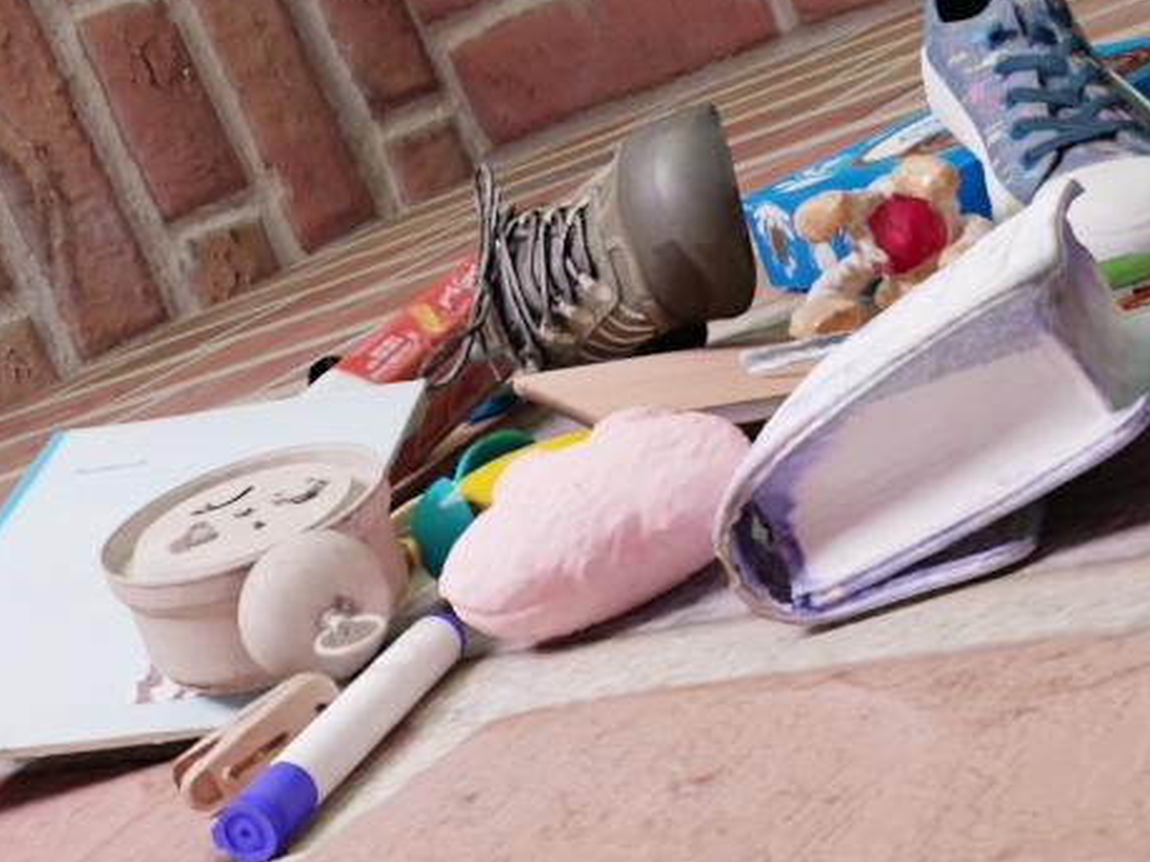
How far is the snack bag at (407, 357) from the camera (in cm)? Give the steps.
Edges: (310, 377), (476, 263)
True size ~ 9.9 cm
Size in pixels = sqrt((476 - 310)**2 + (377 - 263)**2) = 201 px
Focal length ~ 2300 px
Distance from the camera = focal length * true size / size in pixels = 2300 * 9.9 / 201 = 113.3 cm
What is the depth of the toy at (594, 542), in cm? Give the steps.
Edges: (438, 579), (746, 456)
True size ~ 10.8 cm
Size in pixels = sqrt((746 - 438)**2 + (579 - 456)**2) = 332 px
Distance from the camera = focal length * true size / size in pixels = 2300 * 10.8 / 332 = 74.8 cm
